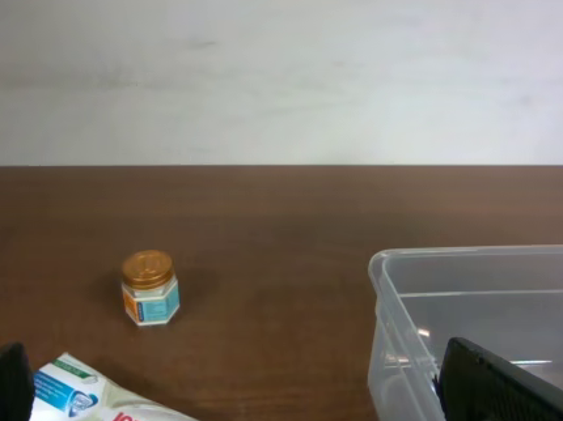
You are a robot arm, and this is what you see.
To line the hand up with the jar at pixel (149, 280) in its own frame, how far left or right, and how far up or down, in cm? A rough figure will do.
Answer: 7 cm to the left, 12 cm down.
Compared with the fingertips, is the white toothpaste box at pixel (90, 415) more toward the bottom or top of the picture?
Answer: Bottom.
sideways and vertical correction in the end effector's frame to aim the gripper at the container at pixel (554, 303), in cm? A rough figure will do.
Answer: 22 cm to the right, 11 cm down.
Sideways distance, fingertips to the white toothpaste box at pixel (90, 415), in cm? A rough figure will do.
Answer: 8 cm to the left.
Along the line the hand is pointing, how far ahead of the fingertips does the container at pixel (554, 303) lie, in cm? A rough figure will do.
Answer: 16 cm.
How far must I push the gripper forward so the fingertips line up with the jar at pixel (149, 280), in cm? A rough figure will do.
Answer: 20 cm.
